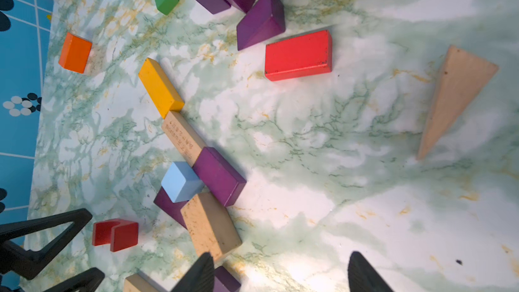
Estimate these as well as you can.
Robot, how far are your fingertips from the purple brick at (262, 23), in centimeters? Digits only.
18.7
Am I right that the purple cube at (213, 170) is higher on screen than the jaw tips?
yes
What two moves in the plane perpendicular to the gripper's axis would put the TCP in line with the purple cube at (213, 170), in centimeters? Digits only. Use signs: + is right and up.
-6.4, -3.2
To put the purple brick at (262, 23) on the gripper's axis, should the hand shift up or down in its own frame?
up
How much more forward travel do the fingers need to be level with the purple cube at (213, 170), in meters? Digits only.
0.119
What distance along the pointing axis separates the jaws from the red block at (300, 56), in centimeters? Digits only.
13.3
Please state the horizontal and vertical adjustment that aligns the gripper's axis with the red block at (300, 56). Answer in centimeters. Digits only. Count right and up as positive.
2.0, 6.8
